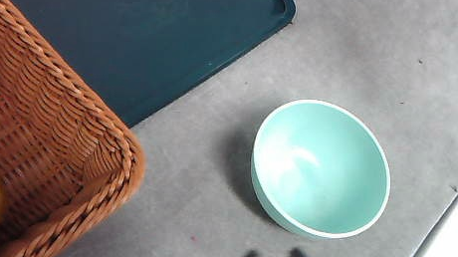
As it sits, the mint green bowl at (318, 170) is 4.5 centimetres tall.
